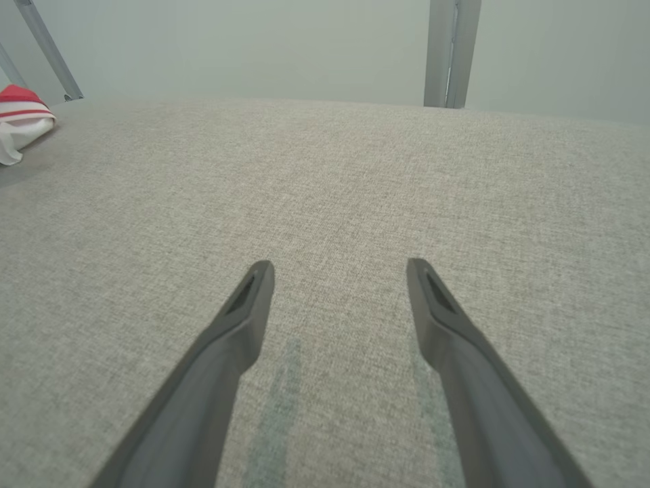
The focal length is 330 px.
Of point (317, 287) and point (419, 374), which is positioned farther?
point (317, 287)

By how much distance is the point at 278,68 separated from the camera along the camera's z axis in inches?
23.83

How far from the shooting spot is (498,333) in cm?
11.9

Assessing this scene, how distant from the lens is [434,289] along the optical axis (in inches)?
3.69

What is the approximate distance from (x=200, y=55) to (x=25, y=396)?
69.0cm

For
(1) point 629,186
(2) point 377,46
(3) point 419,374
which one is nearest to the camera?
(3) point 419,374

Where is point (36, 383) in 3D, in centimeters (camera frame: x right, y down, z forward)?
(-11.4, 5.5, 12.7)

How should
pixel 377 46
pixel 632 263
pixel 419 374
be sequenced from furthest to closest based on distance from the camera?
1. pixel 377 46
2. pixel 632 263
3. pixel 419 374

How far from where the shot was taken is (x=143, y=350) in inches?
5.17

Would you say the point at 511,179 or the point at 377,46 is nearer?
the point at 511,179

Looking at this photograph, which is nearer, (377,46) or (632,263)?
(632,263)

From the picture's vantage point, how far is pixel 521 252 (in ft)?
0.475

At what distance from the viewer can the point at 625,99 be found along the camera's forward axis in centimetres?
44.3

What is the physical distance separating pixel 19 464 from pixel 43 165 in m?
0.256

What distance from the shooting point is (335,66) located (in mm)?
563

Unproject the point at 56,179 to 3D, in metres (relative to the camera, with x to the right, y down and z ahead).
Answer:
(-0.205, -0.049, 0.249)

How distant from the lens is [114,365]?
128mm

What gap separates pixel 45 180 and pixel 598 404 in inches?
13.86

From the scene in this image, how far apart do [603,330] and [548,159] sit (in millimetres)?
120

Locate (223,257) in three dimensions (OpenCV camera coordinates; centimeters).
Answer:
(-5.0, 0.6, 16.3)

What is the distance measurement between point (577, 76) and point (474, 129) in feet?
1.199

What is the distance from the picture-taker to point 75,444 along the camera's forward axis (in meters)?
0.110
